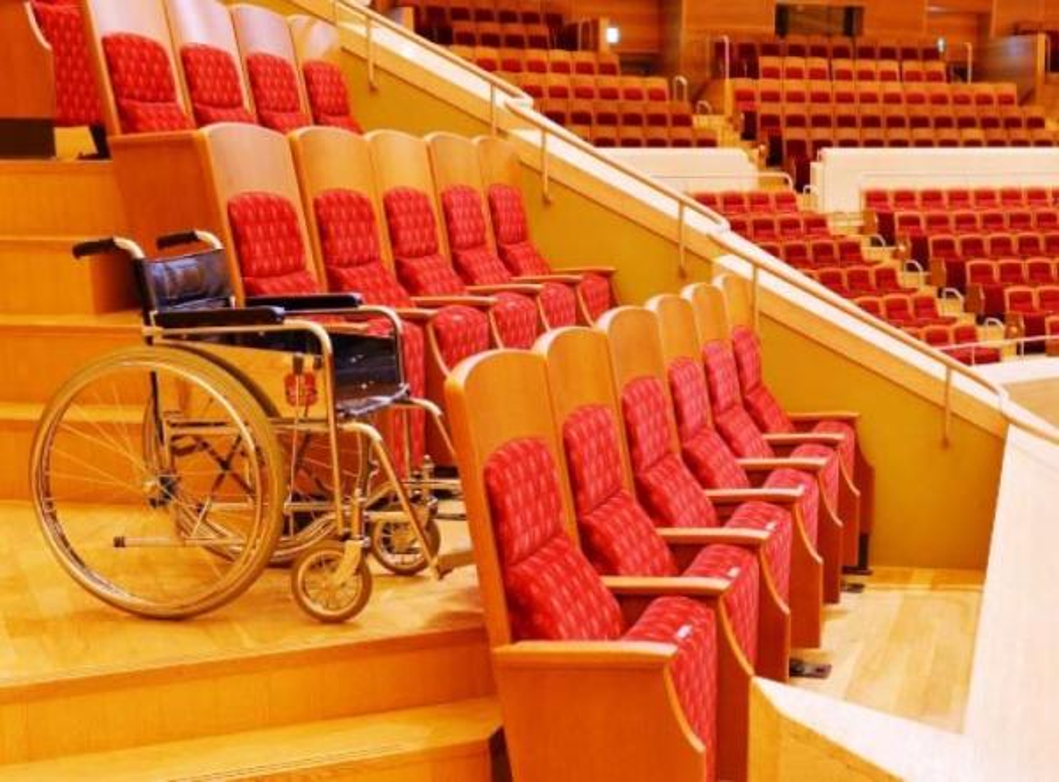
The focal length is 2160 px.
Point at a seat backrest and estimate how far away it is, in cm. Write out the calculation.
Position in the image: (523, 507)
Endpoints: (484, 355), (555, 638)
Apparent span = √((555 - 484)² + (638 - 355)²) = 292 px
Physical span ≈ 60.7 cm
Distance from the camera = focal length · physical span / apparent span = 2160 · 60.7 / 292 = 449.0 cm
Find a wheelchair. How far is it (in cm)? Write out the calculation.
Position in the image: (235, 447)
Endpoints: (34, 440), (447, 440)
Apparent span = 447 - 34 = 413 px
Physical span ≈ 95.1 cm
Distance from the camera = focal length · physical span / apparent span = 2160 · 95.1 / 413 = 497.4 cm
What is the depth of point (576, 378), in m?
5.012
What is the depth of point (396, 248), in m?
6.765
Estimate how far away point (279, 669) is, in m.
4.689
